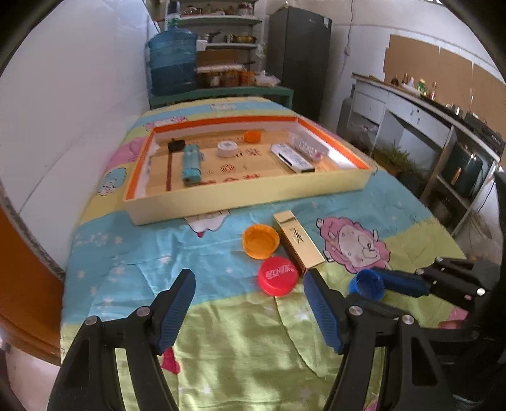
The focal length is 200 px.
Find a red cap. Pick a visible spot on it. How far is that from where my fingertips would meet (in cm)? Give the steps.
Where the fingertips would meet: pixel (250, 271), depth ≈ 13.1 cm
Red cap: pixel (278, 274), depth ≈ 13.6 cm
Ahead = object depth - fingertip depth = 13.6 - 13.1 = 0.5 cm
Right of the fingertips ≈ 2.0 cm
Down from the fingertips ≈ 0.4 cm
Distance = √(ahead² + right² + down²) = √(0.5² + 2.0² + 0.4²) = 2.1 cm
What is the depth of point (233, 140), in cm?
32.3
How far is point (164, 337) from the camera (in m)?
0.064
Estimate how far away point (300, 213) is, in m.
0.197
